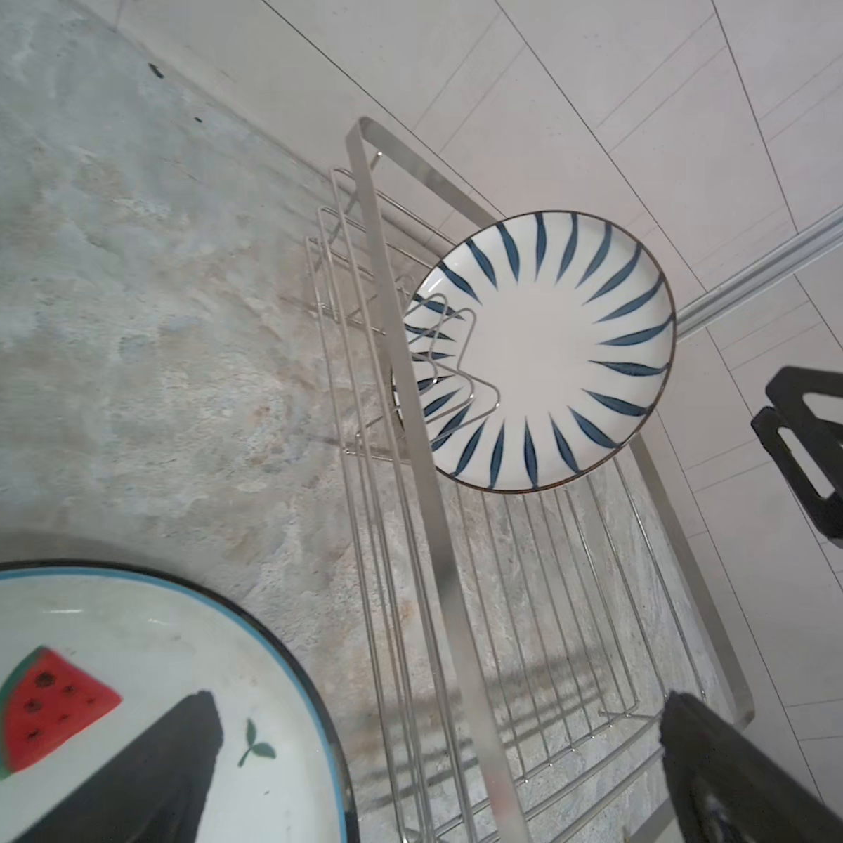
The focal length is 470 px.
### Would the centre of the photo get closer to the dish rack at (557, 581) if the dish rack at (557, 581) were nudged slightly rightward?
no

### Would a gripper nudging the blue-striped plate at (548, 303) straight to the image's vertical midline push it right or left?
left

